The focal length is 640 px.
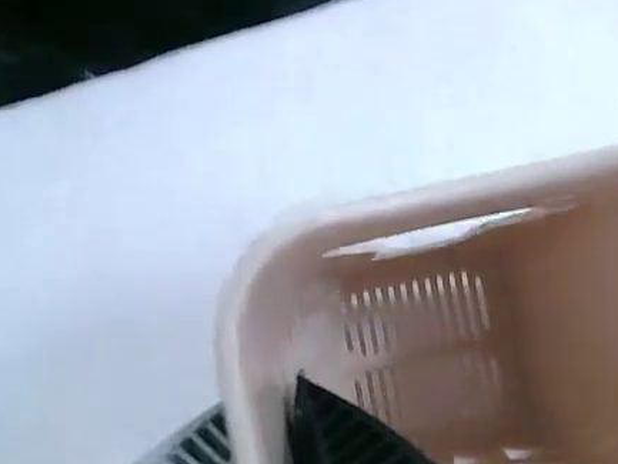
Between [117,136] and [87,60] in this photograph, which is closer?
[117,136]

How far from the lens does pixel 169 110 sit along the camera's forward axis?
0.984 feet

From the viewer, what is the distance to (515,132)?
28.0 centimetres

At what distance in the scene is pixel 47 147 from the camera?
298 mm

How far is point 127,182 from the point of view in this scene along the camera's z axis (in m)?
0.288

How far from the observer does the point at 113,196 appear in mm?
286

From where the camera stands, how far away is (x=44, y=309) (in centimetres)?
27.0

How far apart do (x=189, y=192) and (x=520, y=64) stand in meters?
0.158

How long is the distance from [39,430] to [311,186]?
148 millimetres

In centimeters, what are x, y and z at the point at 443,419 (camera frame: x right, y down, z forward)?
(4.7, 6.6, 22.2)

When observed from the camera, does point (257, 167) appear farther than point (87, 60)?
No

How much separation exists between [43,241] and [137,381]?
0.077m

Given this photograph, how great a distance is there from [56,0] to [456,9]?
408mm

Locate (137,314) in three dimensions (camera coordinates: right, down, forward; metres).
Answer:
(-0.071, 0.034, 0.265)

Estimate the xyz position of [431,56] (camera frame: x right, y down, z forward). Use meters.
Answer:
(0.056, -0.080, 0.298)

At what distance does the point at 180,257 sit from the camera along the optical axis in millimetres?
273

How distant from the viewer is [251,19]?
0.664m

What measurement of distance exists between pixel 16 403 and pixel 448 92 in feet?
0.736

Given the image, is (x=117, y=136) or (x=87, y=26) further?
(x=87, y=26)

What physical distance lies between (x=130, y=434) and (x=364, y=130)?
6.30 inches

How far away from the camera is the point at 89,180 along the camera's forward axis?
0.952ft
